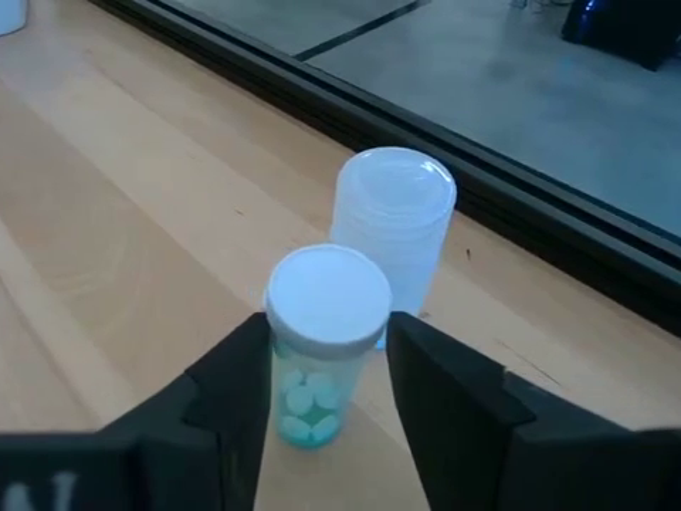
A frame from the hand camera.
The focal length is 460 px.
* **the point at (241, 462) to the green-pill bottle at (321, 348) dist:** 2.9 cm
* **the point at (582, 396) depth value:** 15.4 cm
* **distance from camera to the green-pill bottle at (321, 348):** 9.2 cm
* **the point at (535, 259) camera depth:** 19.3 cm
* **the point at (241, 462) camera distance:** 6.9 cm
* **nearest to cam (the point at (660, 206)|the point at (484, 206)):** The point at (484, 206)
